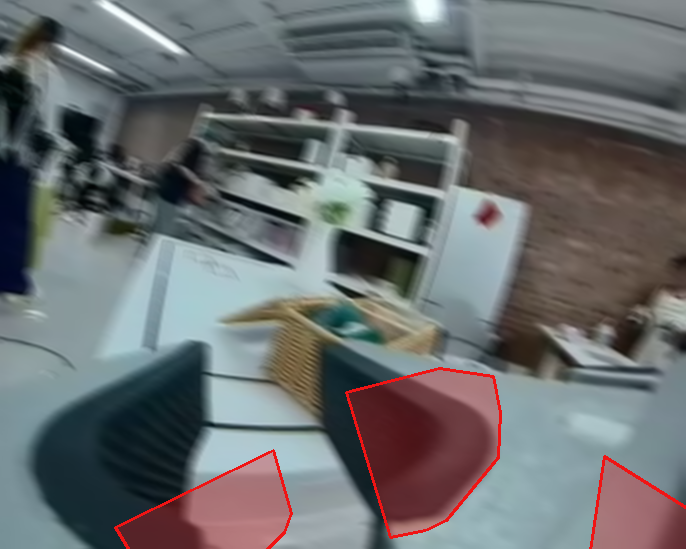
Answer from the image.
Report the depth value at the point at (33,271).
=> About 1.44 meters.
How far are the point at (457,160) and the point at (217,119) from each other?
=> About 2.74 meters.
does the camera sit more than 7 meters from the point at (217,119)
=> No.
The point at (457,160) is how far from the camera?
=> About 2.06 meters.
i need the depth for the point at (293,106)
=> About 3.25 meters.
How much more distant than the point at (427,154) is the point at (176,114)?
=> About 1.48 meters.
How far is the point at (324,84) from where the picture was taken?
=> About 3.08 meters.
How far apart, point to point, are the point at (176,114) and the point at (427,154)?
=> About 4.30 meters.
